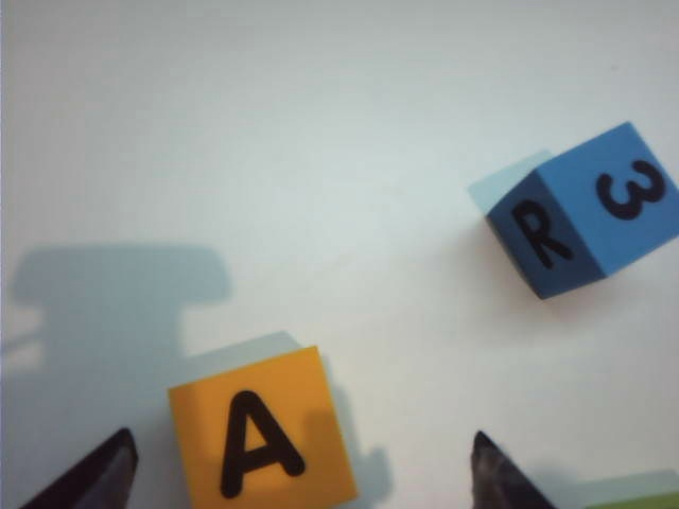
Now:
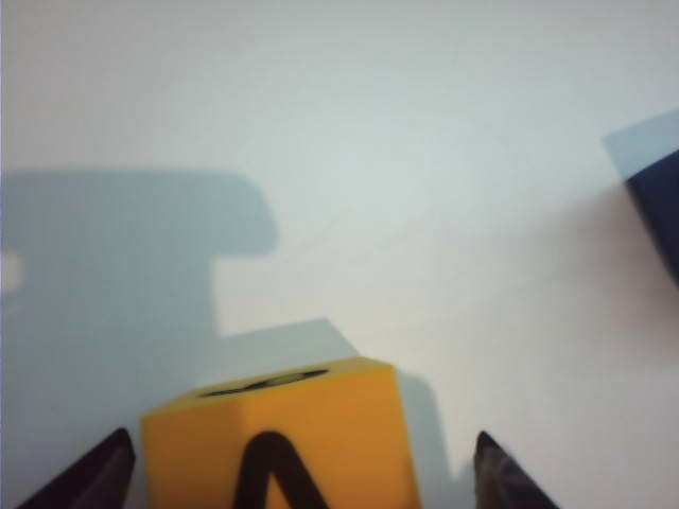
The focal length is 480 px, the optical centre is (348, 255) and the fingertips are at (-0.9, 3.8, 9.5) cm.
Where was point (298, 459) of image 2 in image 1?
[263, 405]
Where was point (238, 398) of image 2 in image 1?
[225, 373]
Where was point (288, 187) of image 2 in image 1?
[246, 243]
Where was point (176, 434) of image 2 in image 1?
[189, 397]
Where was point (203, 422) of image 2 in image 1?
[205, 389]
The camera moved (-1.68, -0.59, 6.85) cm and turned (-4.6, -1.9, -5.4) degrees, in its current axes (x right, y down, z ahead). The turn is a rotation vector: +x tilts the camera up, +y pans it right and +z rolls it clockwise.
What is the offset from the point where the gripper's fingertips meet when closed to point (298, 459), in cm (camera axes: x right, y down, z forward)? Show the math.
In image 1: (263, 405)
Lens distortion: small
Corrected for the turn = (263, 405) rotated by (4.6, 1.9, 5.4) degrees = (269, 355)
Disparity in y = 355 - 459 = -104 px
Pixels from centre = 355 - 255 = 100 px
Depth = (focal length × move down - pixels from centre × move ahead) / disparity = (480 × (-0.59) - 100 × 6.85) / (-104) = (-283.2 - 685) / (-104) = -968.2 / (-104) = 9.3 cm
Right of the camera = (x - centre x) × depth / focal length = (298 - 348) × 9.3 / 480 = -1.0 cm
Down from the camera = (y - centre y) × depth / focal length = (459 - 255) × 9.3 / 480 = 4.0 cm
Offset = (right, down, depth) - fingertips = (-1.0, 4.0, 9.3) - (-0.9, 3.8, 9.5) = (-0.1, 0.2, -0.2) cm
Between the fingers? yes
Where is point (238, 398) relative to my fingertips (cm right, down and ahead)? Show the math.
In image 1: (225, 373)
Lens distortion: small
Corrected for the turn = (225, 373) rotated by (4.6, 1.9, 5.4) degrees = (235, 321)
Disparity in y = 321 - 398 = -77 px
Pixels from centre = 321 - 255 = 66 px
Depth = (focal length × move down - pixels from centre × move ahead) / disparity = (480 × (-0.59) - 66 × 6.85) / (-77) = (-283.2 - 452.1) / (-77) = -735.3 / (-77) = 9.5 cm
Right of the camera = (x - centre x) × depth / focal length = (238 - 348) × 9.5 / 480 = -2.2 cm
Down from the camera = (y - centre y) × depth / focal length = (398 - 255) × 9.5 / 480 = 2.8 cm
Offset = (right, down, depth) - fingertips = (-2.2, 2.8, 9.5) - (-0.9, 3.8, 9.5) = (-1.3, -1.0, 0.0) cm
Between the fingers? maybe
